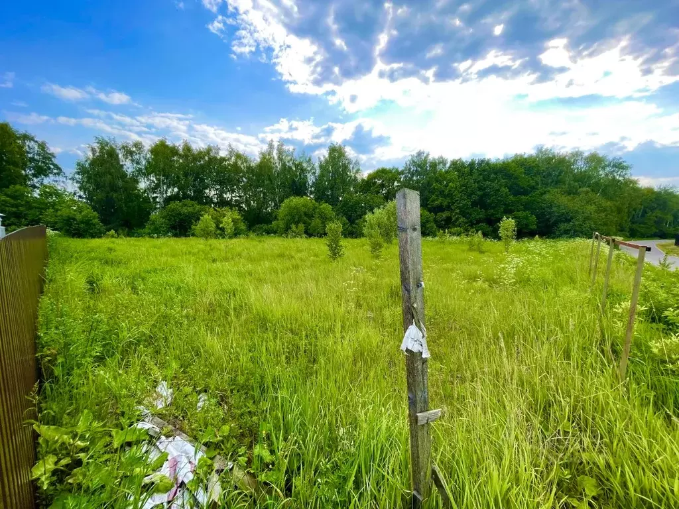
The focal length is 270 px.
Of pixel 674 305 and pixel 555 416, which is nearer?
pixel 555 416

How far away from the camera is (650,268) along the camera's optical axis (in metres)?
6.49

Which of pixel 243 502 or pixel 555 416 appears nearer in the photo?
pixel 243 502

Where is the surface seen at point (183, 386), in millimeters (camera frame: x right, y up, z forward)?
(-1538, -1303, 2707)

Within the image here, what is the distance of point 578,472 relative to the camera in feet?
6.20

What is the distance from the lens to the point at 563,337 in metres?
3.30

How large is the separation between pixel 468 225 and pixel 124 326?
40.5 m

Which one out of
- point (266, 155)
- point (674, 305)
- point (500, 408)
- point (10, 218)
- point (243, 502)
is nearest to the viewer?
point (243, 502)

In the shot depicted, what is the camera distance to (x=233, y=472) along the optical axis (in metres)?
1.80

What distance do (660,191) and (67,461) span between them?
232 ft

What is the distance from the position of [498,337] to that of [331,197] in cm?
4081

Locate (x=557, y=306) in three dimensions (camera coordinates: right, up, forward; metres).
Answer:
(3.21, -0.77, 4.05)

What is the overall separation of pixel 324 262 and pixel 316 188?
35322mm

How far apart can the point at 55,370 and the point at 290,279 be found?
471cm

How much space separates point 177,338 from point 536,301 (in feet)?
17.8

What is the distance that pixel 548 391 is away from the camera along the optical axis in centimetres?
250

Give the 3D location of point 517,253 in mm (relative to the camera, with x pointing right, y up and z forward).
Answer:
(8332, 47, 12859)

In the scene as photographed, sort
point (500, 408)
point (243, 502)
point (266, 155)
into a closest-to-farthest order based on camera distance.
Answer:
point (243, 502) → point (500, 408) → point (266, 155)

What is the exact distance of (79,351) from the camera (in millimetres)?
2773

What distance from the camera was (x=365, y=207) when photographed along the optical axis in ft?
132

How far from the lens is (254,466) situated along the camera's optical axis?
73.2 inches

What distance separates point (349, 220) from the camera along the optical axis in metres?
40.5

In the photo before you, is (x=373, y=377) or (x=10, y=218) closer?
(x=373, y=377)
